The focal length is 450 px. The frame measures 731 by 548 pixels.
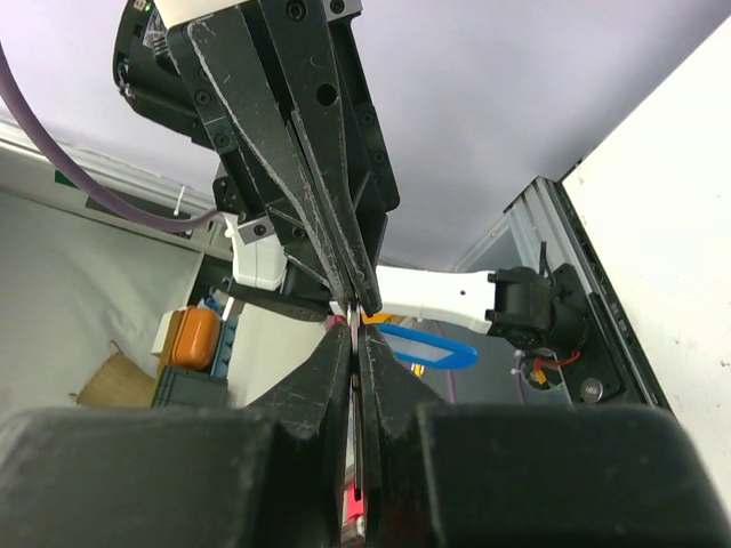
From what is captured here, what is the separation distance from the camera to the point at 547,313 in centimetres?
52.8

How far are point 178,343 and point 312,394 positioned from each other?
2.547 meters

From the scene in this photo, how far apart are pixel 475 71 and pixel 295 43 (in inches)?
20.63

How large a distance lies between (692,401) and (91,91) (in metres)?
0.834

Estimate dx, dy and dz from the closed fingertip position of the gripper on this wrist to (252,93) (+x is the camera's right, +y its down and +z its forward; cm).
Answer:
(-3.8, -8.6, 1.7)

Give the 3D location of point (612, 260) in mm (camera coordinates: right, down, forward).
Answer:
(321, -15, 574)

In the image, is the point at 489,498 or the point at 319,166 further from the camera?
the point at 319,166

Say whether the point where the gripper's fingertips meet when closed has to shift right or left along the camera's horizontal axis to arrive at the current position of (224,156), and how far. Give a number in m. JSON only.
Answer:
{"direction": "left", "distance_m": 0.059}

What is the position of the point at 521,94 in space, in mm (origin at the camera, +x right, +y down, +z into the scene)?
(227, -256, 642)

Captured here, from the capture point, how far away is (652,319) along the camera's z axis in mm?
501

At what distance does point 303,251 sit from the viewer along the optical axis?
20.3 centimetres

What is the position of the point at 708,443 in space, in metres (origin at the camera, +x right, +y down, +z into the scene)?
(0.323, 0.160, 0.415)

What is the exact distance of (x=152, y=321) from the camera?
2.702 m

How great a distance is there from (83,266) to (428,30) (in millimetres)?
2822

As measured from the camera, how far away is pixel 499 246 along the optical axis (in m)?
0.807

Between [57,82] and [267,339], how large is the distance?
2.104 m

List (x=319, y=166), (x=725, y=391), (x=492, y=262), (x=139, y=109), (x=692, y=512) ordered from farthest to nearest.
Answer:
(x=492, y=262) > (x=725, y=391) > (x=139, y=109) > (x=319, y=166) > (x=692, y=512)

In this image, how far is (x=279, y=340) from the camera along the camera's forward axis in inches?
103.91

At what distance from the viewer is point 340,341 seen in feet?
0.395

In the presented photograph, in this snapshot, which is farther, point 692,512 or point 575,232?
point 575,232

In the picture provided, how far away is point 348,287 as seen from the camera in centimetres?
15.0

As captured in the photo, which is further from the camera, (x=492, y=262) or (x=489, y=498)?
(x=492, y=262)

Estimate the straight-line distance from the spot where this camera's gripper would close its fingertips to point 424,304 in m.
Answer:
0.389

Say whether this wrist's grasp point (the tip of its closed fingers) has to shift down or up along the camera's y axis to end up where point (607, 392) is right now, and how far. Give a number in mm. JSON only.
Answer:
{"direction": "down", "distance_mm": 120}

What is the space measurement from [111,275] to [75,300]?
0.862 feet

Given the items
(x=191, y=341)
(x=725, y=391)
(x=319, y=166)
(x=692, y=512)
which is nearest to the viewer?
(x=692, y=512)

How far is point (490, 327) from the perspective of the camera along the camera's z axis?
0.527m
